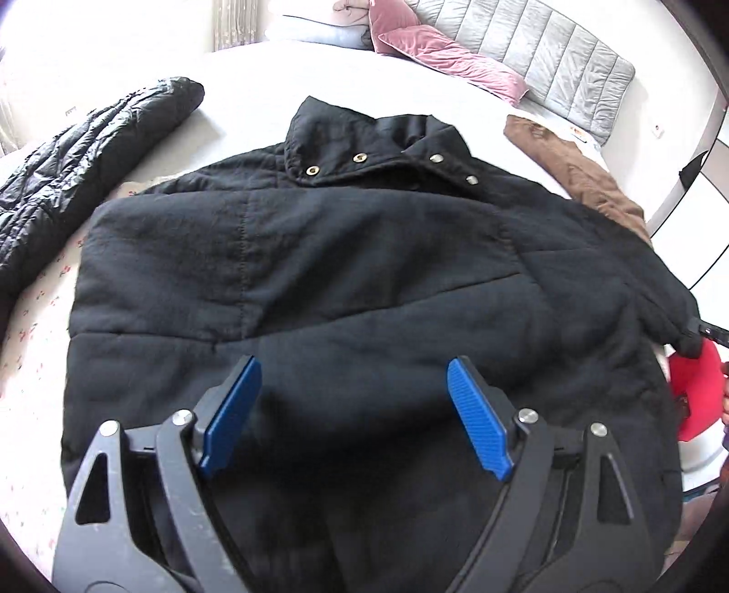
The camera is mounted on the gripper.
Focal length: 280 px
- Quick one: depth of the surface at (381, 359)?
- 5.5 inches.
- Quick one: depth of the surface at (375, 69)?
- 29.6 inches.
- Quick one: depth of the surface at (452, 313)?
- 6.2 inches.
- Quick one: depth of the surface at (135, 146)?
- 9.8 inches.
- Quick one: depth of the surface at (263, 323)?
- 5.7 inches.
- Quick one: depth of the surface at (326, 413)?
- 4.7 inches.
- The surface at (387, 159) is less than 20 inches from camera, true? (Y/N)
- Y.
